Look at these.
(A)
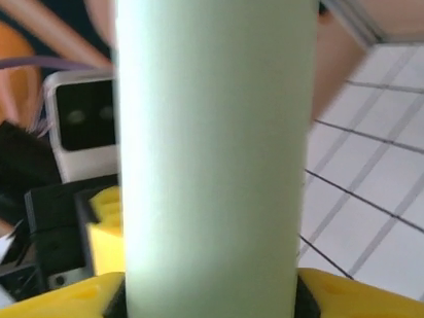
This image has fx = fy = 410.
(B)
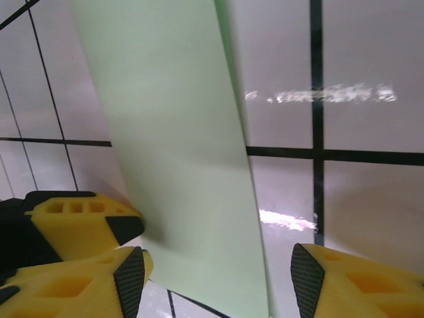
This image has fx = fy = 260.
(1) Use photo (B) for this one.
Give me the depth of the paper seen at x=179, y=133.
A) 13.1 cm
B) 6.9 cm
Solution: A)
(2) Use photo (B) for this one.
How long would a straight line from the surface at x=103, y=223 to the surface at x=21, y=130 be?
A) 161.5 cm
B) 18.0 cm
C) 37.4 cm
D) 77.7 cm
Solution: B)
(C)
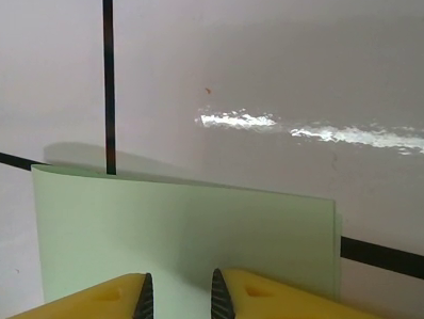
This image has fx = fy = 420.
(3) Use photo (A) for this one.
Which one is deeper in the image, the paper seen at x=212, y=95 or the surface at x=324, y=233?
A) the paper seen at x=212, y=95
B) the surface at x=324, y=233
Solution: B)
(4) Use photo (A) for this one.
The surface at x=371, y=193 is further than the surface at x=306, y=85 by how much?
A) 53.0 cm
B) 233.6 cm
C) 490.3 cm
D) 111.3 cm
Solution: A)
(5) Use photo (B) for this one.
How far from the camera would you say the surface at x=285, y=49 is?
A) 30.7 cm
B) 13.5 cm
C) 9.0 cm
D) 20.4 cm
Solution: C)
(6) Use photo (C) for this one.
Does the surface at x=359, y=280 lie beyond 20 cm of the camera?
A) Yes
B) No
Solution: B)
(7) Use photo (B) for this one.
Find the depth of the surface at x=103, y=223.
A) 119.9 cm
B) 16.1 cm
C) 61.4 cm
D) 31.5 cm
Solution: B)
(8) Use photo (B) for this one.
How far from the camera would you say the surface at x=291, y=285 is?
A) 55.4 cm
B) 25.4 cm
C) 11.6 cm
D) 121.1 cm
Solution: C)
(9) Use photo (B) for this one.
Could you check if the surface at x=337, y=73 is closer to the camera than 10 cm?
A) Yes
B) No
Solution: A)
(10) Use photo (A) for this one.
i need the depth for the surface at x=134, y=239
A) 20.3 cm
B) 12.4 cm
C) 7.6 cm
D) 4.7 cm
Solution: C)
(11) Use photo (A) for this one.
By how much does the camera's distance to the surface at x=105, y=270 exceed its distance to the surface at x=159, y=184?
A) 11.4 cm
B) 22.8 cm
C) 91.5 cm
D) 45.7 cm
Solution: A)
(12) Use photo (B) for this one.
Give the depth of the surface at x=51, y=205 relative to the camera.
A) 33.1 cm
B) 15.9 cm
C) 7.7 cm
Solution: B)
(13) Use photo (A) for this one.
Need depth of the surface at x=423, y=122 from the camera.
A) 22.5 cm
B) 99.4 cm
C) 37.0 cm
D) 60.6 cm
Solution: D)
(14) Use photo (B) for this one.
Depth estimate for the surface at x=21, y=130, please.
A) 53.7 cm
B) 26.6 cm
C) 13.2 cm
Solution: B)
